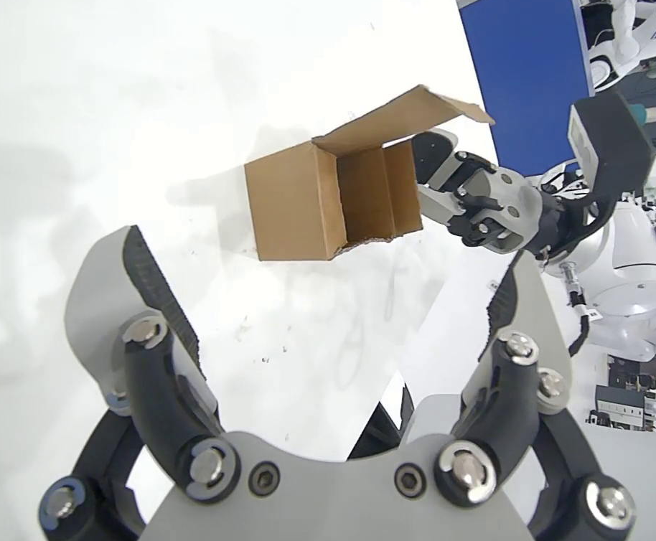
Operator: How far is the spot at pixel x=71, y=138 away from the carton at x=298, y=204?
[A] 7.4 centimeters [B] 14.0 centimeters [C] 3.9 centimeters
Robot: [B]
Operator: How far is the spot at pixel x=614, y=482 away from the spot at pixel x=228, y=361?
[A] 24.2 centimeters [B] 15.4 centimeters
Robot: [A]
Operator: How far is the spot at pixel x=396, y=421 away from the spot at pixel x=8, y=130?
[A] 229.0 centimeters [B] 503.8 centimeters [C] 1108.0 centimeters [D] 104.1 centimeters
Robot: [D]
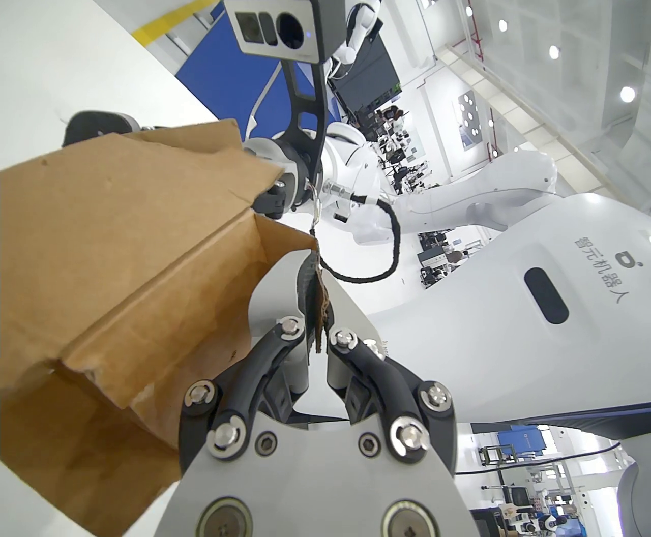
Operator: How far is the spot at pixel x=431, y=345 away from the spot at pixel x=75, y=138?
[A] 42.3 centimeters [B] 89.6 centimeters
Robot: [A]
Operator: How far is the spot at pixel x=250, y=145 away from the spot at pixel x=301, y=21?
[A] 3.8 centimeters [B] 8.3 centimeters
Robot: [B]
Operator: How far is the spot at pixel x=250, y=352 away from the spot at pixel x=394, y=338?
[A] 18.7 centimeters [B] 36.0 centimeters [C] 9.7 centimeters [D] 69.5 centimeters
Robot: [B]
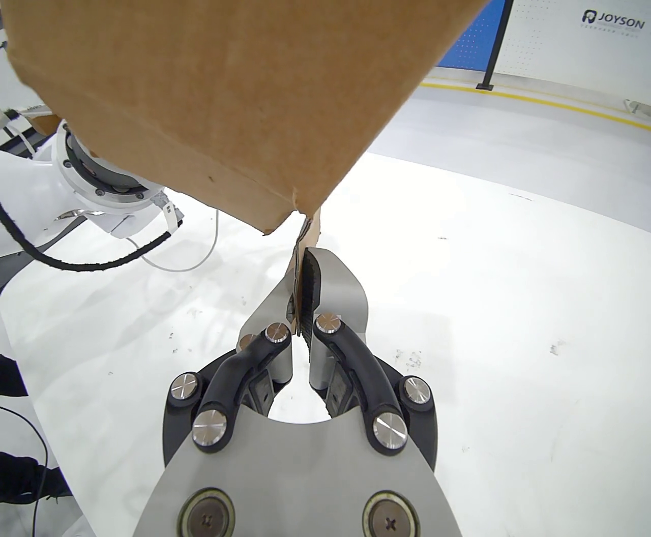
Operator: How far is the spot at pixel x=466, y=70 away from the spot at pixel x=374, y=346?
[A] 295.3 centimeters [B] 603.2 centimeters
Robot: [A]
Operator: How far is the spot at pixel x=323, y=246 away from the spot at pixel x=120, y=353?
[A] 109.2 centimeters [B] 43.0 centimeters [C] 68.6 centimeters [D] 27.0 centimeters
Robot: [D]
Operator: How far is the spot at pixel x=273, y=334 away from the spot at pixel x=473, y=360?
[A] 2.3 centimeters [B] 5.0 centimeters [C] 10.6 centimeters [D] 22.6 centimeters
Robot: [D]
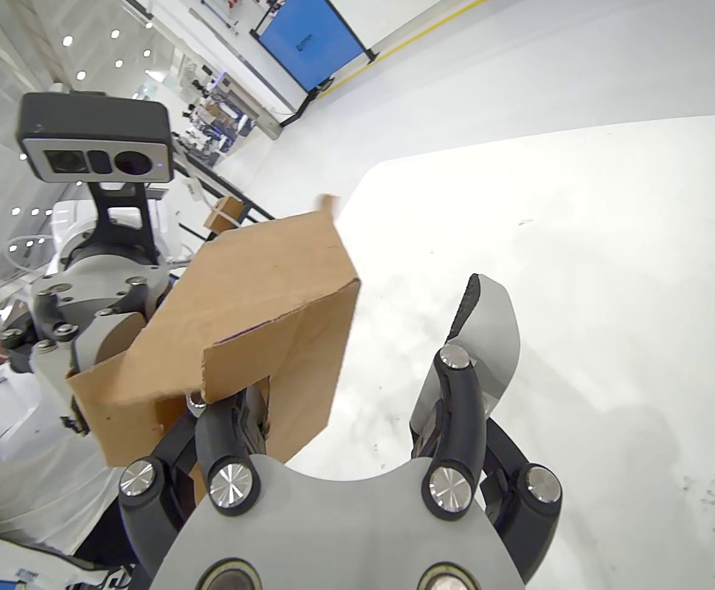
Operator: How far is the spot at pixel x=402, y=2 away from the spot at pixel x=137, y=440?
[A] 356.3 centimeters [B] 534.5 centimeters
Robot: [A]
Operator: How far is the spot at pixel x=428, y=250 away from the spot at pixel x=611, y=531?
[A] 57.3 centimeters [B] 32.6 centimeters
Robot: [B]
Operator: How far is the spot at pixel x=217, y=8 away from the spot at pixel x=589, y=504?
[A] 289.0 centimeters [B] 480.9 centimeters [C] 1331.5 centimeters [D] 800.2 centimeters
Robot: [B]
